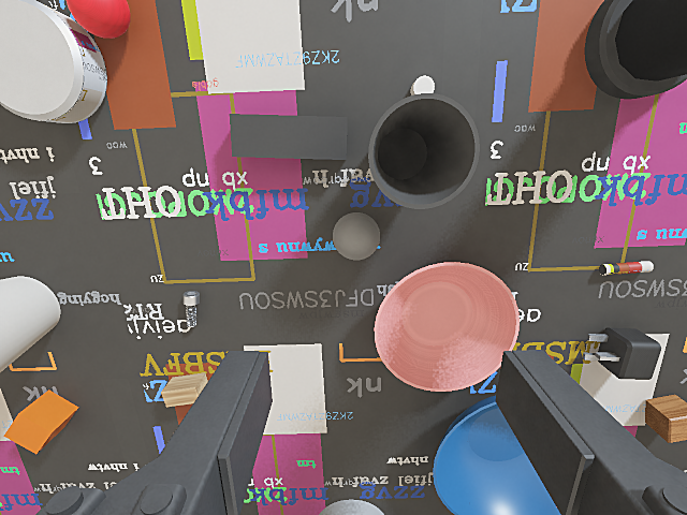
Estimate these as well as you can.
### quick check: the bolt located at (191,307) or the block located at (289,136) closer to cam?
The block

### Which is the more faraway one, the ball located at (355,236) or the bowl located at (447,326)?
The bowl

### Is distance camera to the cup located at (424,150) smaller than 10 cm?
Nope

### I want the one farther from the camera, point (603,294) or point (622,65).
Point (603,294)

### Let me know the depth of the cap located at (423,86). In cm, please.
Approx. 27.6 cm

